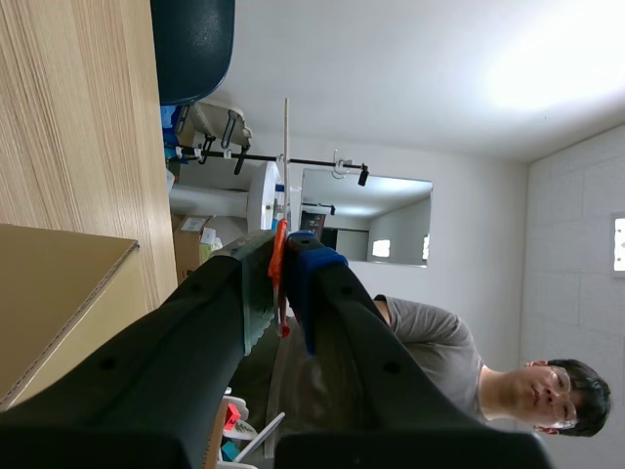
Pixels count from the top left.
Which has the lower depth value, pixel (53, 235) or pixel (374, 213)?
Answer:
pixel (53, 235)
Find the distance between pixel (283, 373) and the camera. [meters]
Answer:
around 0.92 meters
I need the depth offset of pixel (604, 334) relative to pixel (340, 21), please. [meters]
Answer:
around 0.52 meters
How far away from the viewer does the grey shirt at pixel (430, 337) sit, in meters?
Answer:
around 0.94 meters
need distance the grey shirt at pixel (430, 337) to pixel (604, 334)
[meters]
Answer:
around 1.49 meters
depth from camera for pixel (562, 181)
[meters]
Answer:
around 2.25 meters
